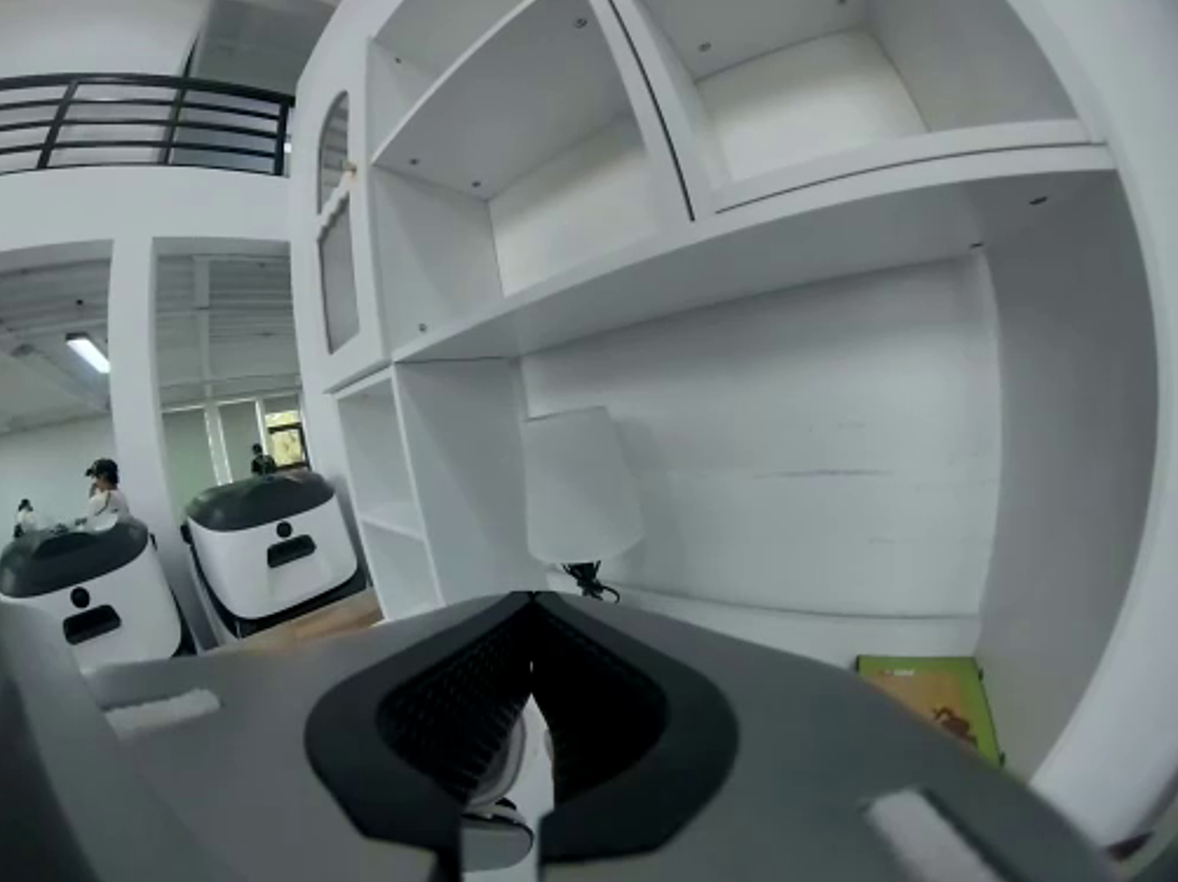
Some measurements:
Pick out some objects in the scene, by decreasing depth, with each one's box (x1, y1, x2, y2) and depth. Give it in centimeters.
- white and black machine: [183, 471, 366, 638]; 90.8 cm
- white table lamp: [523, 408, 643, 596]; 39.9 cm

